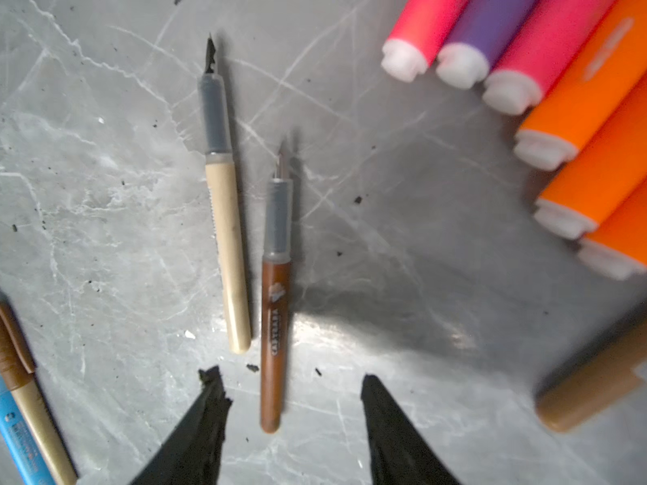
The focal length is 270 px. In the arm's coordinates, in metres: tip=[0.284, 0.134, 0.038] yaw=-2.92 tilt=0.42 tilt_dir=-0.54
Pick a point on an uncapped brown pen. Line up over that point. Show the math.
Uncapped brown pen: at (274, 302)
Going straight down, the gripper lands at: (308, 344)
Offset right in the image ≈ -0.012 m
Offset up in the image ≈ 0.022 m
Image right, in the arm's axes = (cos(yaw), sin(yaw)) = (cos(-2.92), sin(-2.92)) = (-0.976, -0.220)
Image up, in the arm's axes = (-sin(yaw), cos(yaw)) = (0.220, -0.976)
Move = offset right * image right + offset up * image up = -0.012 * (-0.976, -0.220) + 0.022 * (0.220, -0.976) = (0.017, -0.019) m
New position = tip + move = (0.284, 0.134) + (0.017, -0.019) = (0.301, 0.115) m
Distance to move = sqrt(0.017^2 + (-0.019)^2) = 0.025 m
Lined up already (within 0.02 m)? 0.025 >= 0.02, so no
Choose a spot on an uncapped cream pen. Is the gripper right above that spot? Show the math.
Uncapped cream pen: at (225, 252)
Going straight down, the gripper lands at: (308, 344)
Offset right in the image ≈ -0.036 m
Offset up in the image ≈ 0.040 m
Image right, in the arm's axes = (cos(yaw), sin(yaw)) = (cos(-2.92), sin(-2.92)) = (-0.976, -0.220)
Image up, in the arm's axes = (-sin(yaw), cos(yaw)) = (0.220, -0.976)
Move = offset right * image right + offset up * image up = -0.036 * (-0.976, -0.220) + 0.040 * (0.220, -0.976) = (0.044, -0.031) m
New position = tip + move = (0.284, 0.134) + (0.044, -0.031) = (0.328, 0.103) m
Distance to move = sqrt(0.044^2 + (-0.031)^2) = 0.054 m
Lined up (within 0.02 m)? 0.054 >= 0.02, so no
